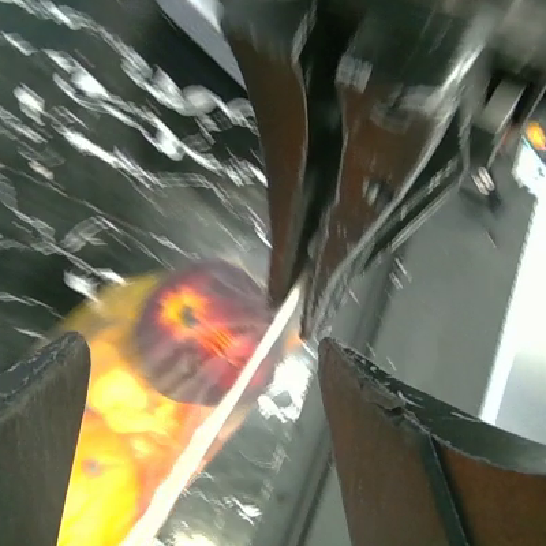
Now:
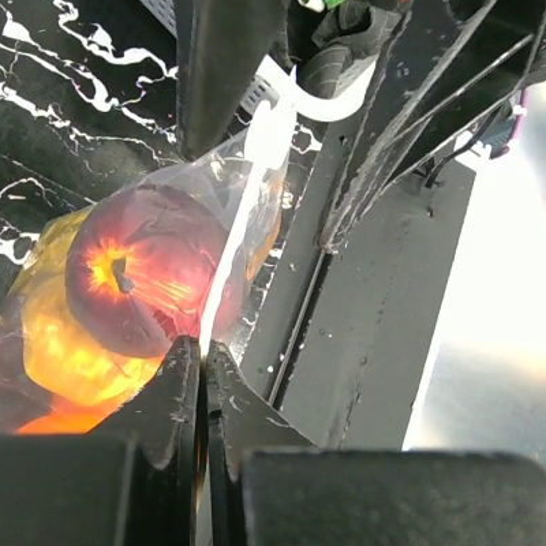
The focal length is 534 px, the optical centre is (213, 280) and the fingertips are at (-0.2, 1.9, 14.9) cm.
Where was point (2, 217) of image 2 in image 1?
[79, 257]
